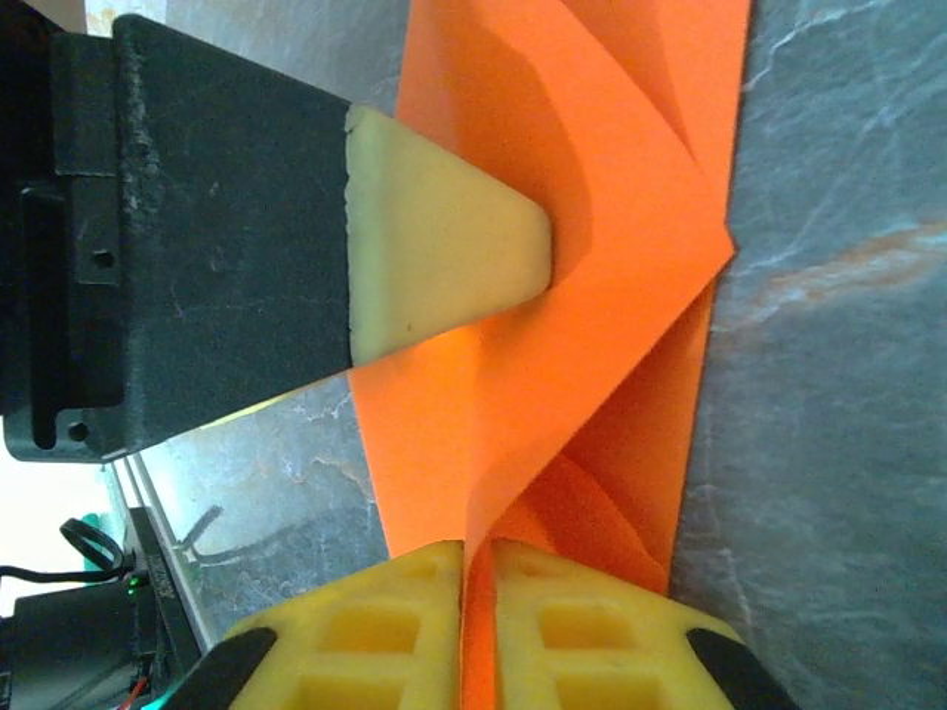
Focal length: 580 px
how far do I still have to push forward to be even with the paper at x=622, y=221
That'd be 0.7 inches.

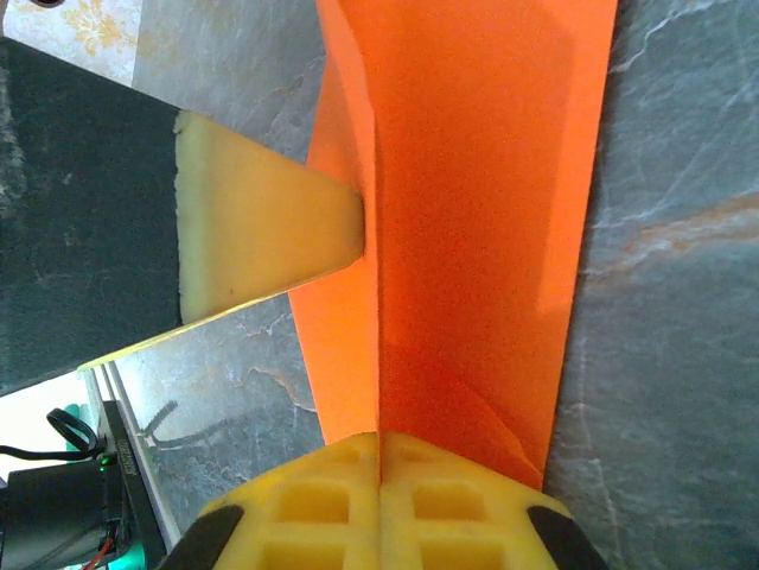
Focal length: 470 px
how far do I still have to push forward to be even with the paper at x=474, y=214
That'd be 0.7 inches.

